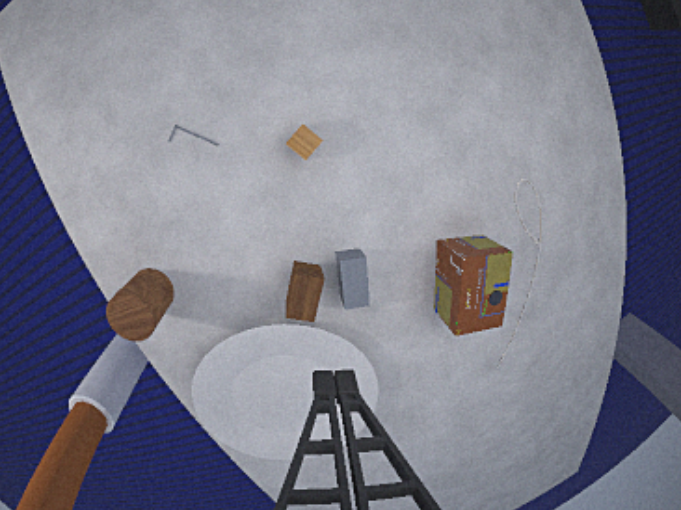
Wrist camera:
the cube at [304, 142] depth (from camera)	31.8 centimetres
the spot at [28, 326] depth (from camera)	107.1 centimetres
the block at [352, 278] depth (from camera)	36.6 centimetres
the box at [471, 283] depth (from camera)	35.1 centimetres
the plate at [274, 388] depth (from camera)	43.3 centimetres
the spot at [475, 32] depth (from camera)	32.8 centimetres
